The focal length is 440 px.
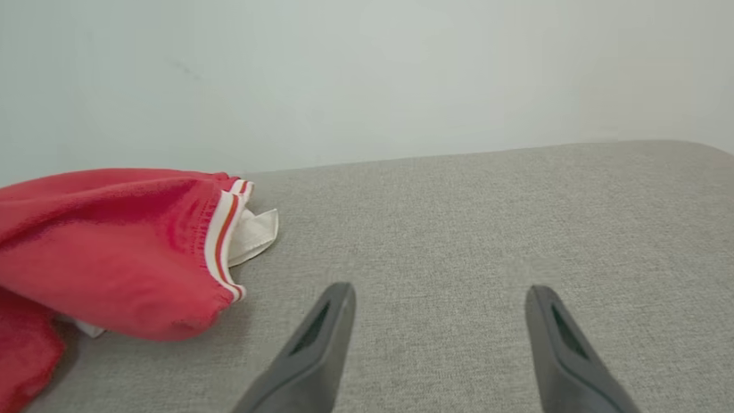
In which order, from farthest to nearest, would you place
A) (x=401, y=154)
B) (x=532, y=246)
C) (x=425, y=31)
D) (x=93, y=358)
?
1. (x=401, y=154)
2. (x=425, y=31)
3. (x=532, y=246)
4. (x=93, y=358)

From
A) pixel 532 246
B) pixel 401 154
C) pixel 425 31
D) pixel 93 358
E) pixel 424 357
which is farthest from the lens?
pixel 401 154

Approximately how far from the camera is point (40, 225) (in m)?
0.204

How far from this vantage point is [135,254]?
0.212m

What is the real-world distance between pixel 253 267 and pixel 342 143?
15.23 inches

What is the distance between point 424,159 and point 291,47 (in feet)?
0.881

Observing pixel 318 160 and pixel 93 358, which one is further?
pixel 318 160

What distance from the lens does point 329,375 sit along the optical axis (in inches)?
3.15

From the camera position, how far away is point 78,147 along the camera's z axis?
0.664 metres

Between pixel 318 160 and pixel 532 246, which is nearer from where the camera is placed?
pixel 532 246

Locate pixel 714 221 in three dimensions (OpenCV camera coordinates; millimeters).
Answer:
(233, 9, 261)

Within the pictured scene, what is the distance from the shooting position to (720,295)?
0.202 meters

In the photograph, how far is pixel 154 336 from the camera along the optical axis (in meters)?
0.201

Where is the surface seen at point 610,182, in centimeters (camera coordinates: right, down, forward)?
(19.3, -2.0, 32.7)

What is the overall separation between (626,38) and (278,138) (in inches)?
19.35

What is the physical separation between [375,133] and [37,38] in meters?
0.420

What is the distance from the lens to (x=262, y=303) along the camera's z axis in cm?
24.3

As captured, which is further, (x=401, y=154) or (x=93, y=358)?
(x=401, y=154)

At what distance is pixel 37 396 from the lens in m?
0.213

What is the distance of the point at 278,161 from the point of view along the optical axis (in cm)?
65.9

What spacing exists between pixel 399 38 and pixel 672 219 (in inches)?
16.11

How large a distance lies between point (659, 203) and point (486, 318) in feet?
0.590

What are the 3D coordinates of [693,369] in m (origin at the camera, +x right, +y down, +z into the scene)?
(0.143, 0.072, 0.168)
